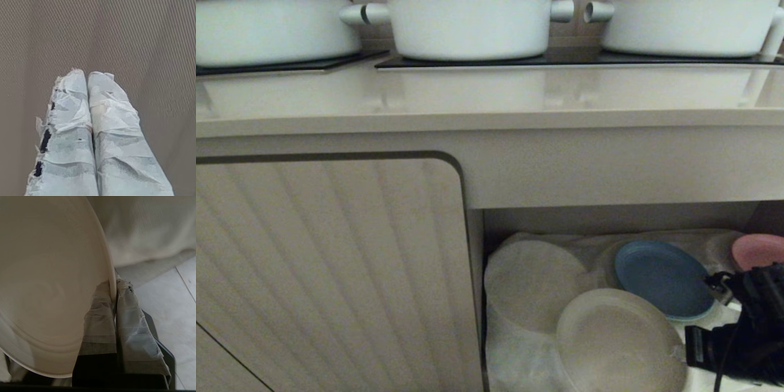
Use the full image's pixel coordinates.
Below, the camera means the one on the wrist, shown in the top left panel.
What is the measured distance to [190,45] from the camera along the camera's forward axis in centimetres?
28.0

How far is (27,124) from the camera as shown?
0.320 meters

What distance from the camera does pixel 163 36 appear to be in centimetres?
27.2

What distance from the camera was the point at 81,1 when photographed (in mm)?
249

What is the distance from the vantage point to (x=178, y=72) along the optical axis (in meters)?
0.295

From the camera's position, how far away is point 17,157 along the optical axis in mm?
348

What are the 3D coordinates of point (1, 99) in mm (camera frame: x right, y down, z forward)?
(-76, 1, 299)

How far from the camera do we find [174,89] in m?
0.305

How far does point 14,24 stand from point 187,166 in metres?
0.212

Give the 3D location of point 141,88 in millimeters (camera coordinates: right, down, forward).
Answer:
(32, -7, 302)

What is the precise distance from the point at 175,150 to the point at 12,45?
177mm

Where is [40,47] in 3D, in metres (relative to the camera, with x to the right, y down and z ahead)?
(-0.041, -0.036, 0.269)

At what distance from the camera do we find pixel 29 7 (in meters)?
0.248

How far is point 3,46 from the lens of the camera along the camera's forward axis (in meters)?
0.266
